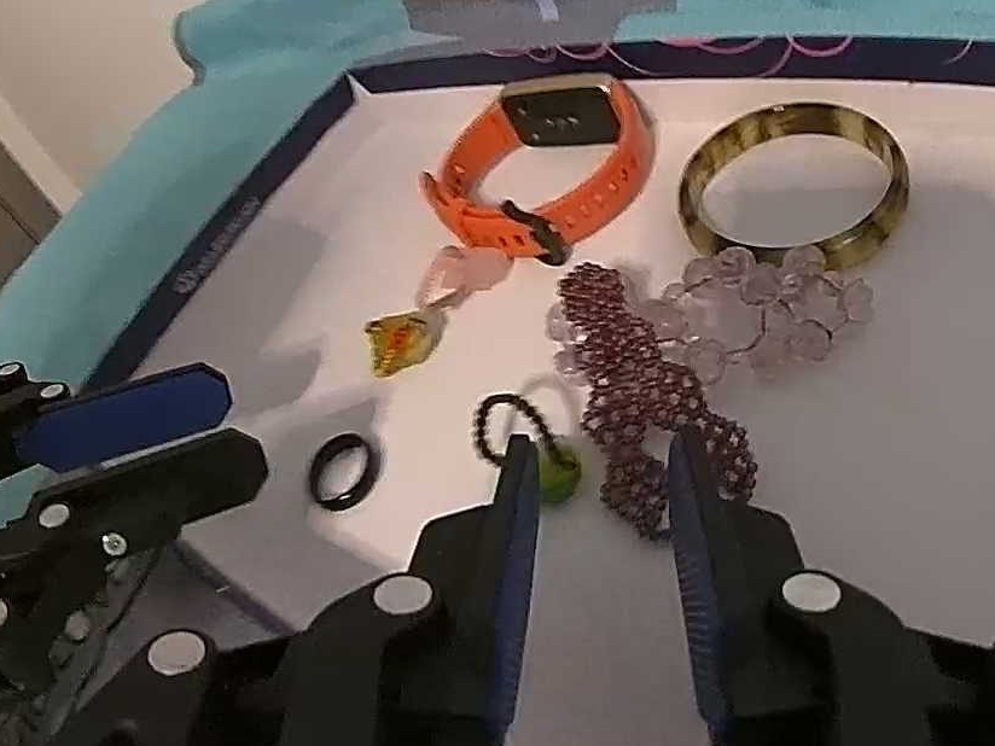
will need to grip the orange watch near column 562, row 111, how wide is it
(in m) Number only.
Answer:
0.067
